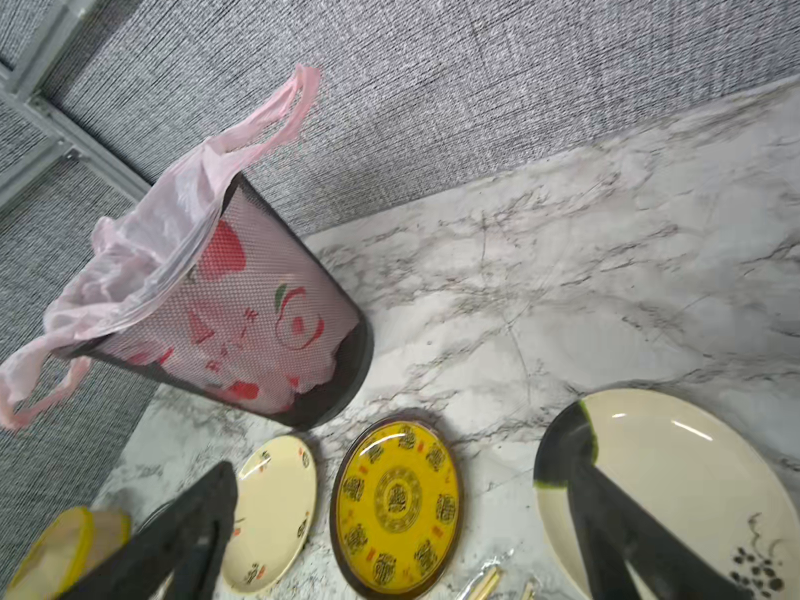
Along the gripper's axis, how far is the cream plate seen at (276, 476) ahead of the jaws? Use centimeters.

To be level with the cream plate seen at (276, 476), the gripper must still advance 23 cm.

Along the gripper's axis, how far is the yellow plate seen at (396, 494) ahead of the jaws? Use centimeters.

To be level with the yellow plate seen at (396, 494), the gripper must still advance 16 cm.

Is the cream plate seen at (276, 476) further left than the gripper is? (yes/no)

Yes

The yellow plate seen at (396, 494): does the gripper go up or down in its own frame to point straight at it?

In the end effector's frame, pointing straight at the yellow plate seen at (396, 494) requires the gripper to move down.

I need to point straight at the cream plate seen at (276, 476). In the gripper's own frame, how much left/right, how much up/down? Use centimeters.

The in-plane displacement from the gripper axis to the cream plate seen at (276, 476) amounts to 17 cm left and 31 cm down.

